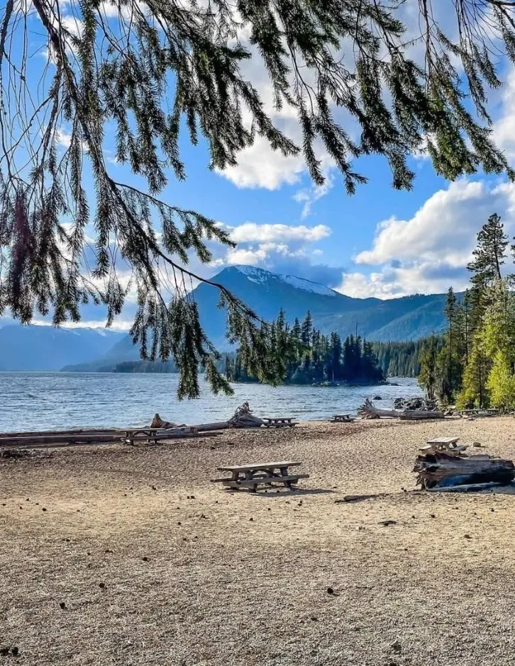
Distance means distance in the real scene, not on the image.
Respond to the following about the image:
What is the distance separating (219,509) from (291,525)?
189 cm

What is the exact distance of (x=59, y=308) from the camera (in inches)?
147

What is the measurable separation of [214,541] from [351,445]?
15129mm

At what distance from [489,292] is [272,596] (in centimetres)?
3366

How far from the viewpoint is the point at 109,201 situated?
11.8 ft

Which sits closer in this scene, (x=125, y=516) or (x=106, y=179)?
(x=106, y=179)

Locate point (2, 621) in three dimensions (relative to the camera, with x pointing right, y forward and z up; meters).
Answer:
(-2.15, 4.32, -2.44)

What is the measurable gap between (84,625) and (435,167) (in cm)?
447

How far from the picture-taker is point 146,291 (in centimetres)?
390

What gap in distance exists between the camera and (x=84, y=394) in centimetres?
7894

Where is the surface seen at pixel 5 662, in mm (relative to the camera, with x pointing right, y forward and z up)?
(-1808, 3678, -2367)

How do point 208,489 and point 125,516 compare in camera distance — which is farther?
point 208,489

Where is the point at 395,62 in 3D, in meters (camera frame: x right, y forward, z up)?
(0.82, 3.05, 1.61)

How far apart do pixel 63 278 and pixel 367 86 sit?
7.92 feet

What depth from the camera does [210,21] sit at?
3236 millimetres

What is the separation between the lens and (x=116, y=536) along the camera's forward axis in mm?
7102

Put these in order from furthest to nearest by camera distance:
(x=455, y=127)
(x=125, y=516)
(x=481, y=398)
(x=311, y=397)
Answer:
1. (x=311, y=397)
2. (x=481, y=398)
3. (x=125, y=516)
4. (x=455, y=127)

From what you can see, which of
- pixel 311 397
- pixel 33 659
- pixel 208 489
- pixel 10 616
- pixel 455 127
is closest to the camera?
pixel 455 127

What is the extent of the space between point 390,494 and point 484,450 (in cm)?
847

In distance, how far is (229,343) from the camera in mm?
4051

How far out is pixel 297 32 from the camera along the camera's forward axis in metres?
2.97

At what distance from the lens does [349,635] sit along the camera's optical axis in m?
4.09

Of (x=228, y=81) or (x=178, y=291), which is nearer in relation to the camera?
(x=228, y=81)
